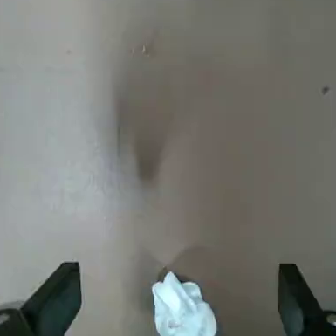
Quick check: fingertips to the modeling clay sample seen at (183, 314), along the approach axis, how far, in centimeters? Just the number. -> 5
